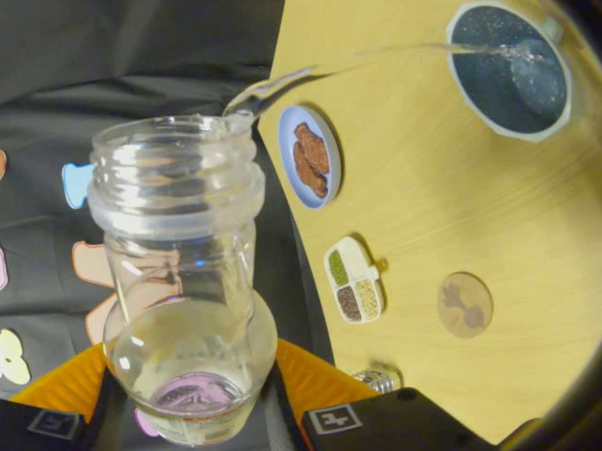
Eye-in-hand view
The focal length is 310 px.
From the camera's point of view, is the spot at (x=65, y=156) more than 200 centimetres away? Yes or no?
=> No.
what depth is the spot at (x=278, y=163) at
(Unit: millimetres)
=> About 749 millimetres.
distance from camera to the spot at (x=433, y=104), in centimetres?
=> The depth is 29.3 centimetres.
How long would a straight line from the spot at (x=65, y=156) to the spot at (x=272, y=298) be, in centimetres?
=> Estimated: 86.2 centimetres.
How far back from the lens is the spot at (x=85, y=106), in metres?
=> It's roughly 0.837 metres from the lens.
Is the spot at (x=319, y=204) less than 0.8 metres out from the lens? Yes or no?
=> Yes.
